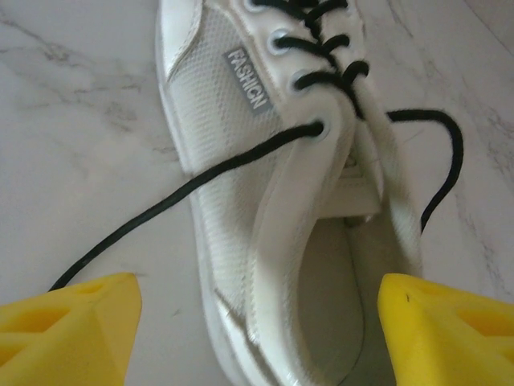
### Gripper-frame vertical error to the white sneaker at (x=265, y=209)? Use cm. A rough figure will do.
2 up

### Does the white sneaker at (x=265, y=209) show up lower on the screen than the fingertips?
no

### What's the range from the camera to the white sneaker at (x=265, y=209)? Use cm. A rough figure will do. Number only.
10

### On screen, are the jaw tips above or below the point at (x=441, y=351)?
above

